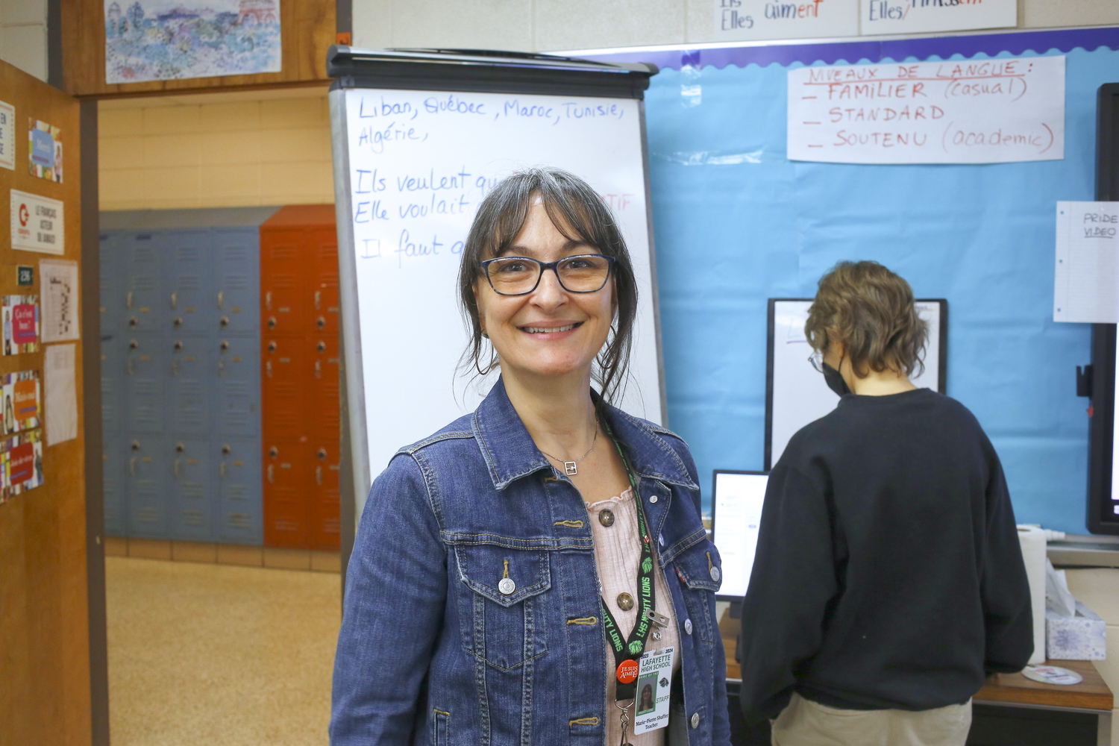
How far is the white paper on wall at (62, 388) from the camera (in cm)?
220.5
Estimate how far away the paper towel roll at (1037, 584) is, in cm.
161.7
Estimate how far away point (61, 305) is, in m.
2.203
